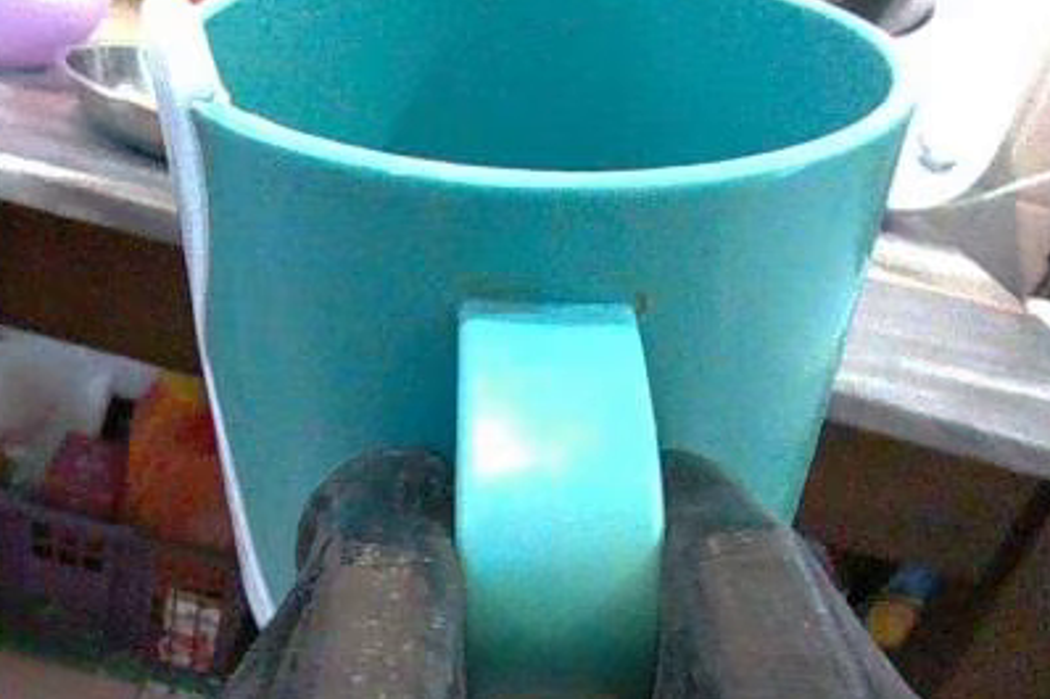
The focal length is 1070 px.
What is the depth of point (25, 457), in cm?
111.2
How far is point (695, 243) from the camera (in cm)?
8.3
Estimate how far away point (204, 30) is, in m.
0.114
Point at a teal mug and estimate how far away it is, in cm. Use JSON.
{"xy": [528, 217], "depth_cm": 8.0}
